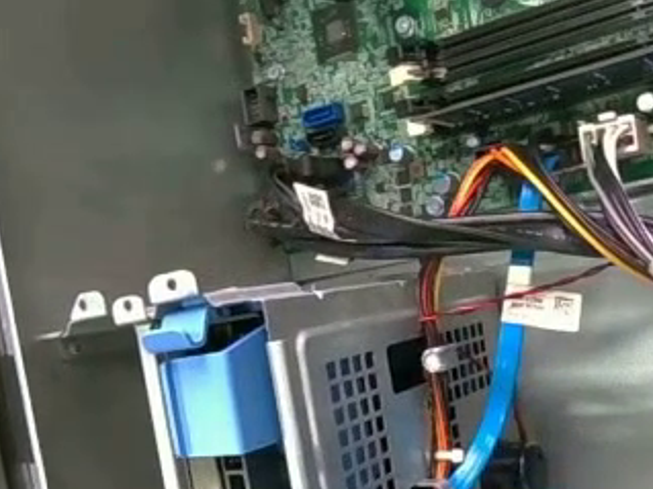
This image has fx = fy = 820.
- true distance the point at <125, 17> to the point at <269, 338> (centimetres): 16.5
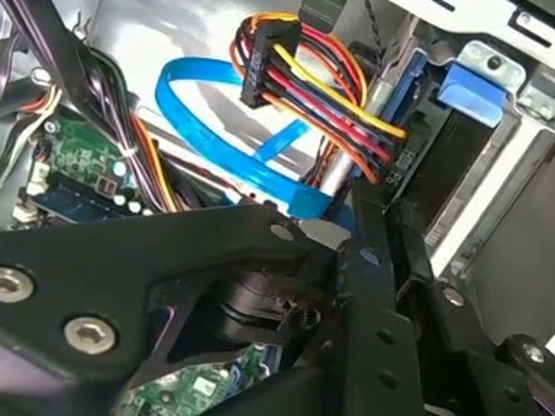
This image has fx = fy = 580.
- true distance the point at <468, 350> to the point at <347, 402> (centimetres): 3.7
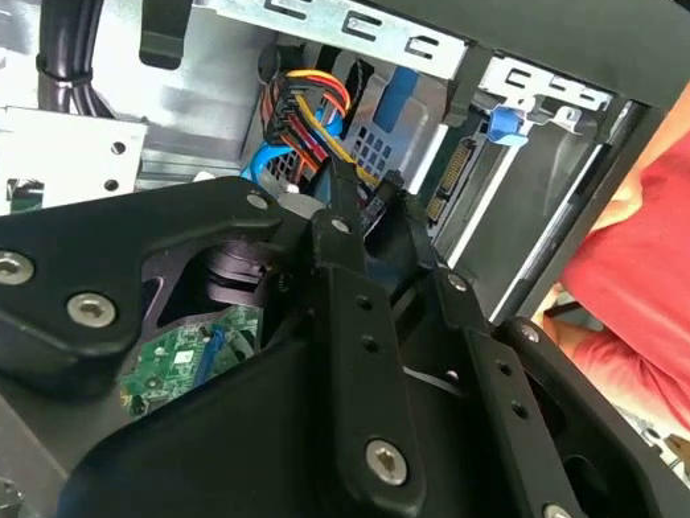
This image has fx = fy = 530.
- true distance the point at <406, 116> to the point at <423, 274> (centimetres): 10.9
